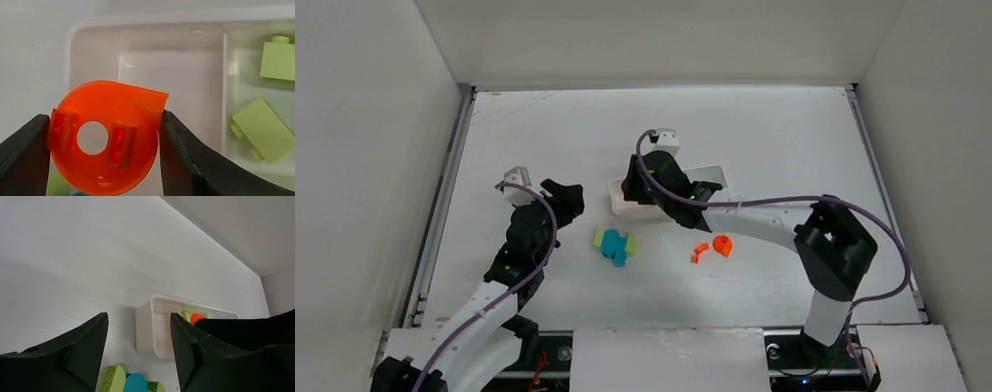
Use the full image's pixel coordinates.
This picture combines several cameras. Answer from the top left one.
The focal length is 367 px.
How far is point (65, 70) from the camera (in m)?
0.215
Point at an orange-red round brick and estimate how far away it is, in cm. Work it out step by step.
Position in the image: (107, 168)
Opposite edges: (92, 195), (114, 82)
Apparent size = √((114 − 92)² + (195 − 82)²) = 115 px
Physical size ≈ 4.6 cm
Depth = focal length × physical size / apparent size = 367 × 4.6 / 115 = 14.7 cm
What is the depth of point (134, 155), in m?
0.137
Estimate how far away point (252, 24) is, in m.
0.183
